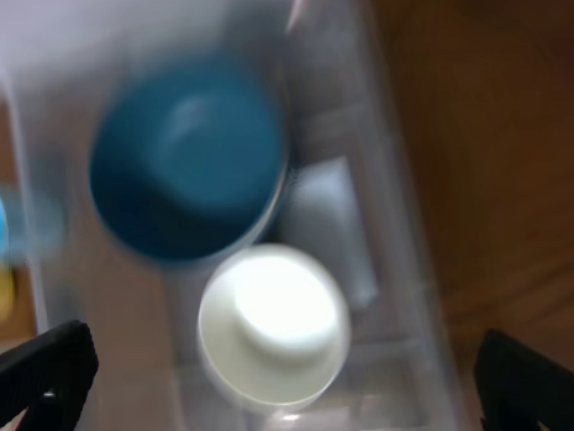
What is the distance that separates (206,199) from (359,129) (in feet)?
0.497

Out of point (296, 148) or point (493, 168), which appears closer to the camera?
point (493, 168)

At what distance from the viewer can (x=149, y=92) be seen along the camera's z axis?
323mm

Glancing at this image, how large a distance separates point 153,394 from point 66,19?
0.374 m

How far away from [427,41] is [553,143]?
13.2 centimetres

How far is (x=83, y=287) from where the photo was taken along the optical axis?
444 mm

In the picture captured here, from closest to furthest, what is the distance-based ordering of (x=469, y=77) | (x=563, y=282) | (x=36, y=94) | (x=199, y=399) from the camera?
(x=563, y=282) → (x=469, y=77) → (x=199, y=399) → (x=36, y=94)

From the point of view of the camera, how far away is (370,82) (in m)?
0.358

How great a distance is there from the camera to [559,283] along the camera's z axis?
1.022ft

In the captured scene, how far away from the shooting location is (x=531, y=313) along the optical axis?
0.317 m

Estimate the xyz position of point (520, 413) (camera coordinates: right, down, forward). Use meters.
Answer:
(0.047, 0.039, 0.080)

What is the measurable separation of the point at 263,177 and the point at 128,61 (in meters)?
0.227

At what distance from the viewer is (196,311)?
0.401 m

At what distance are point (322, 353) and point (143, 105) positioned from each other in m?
0.253

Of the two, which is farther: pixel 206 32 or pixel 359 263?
pixel 206 32

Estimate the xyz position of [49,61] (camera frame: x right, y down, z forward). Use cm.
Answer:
(-25.4, -16.6, 42.0)

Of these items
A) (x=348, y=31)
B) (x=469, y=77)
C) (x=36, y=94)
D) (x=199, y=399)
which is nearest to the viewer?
(x=469, y=77)

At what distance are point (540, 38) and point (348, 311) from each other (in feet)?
0.897

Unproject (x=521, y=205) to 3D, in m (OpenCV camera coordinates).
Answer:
(0.187, -0.008, 0.321)

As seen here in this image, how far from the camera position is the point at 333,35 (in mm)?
368

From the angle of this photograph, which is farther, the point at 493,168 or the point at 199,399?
the point at 199,399

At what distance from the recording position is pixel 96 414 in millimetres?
433

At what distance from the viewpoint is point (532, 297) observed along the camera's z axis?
0.317 meters
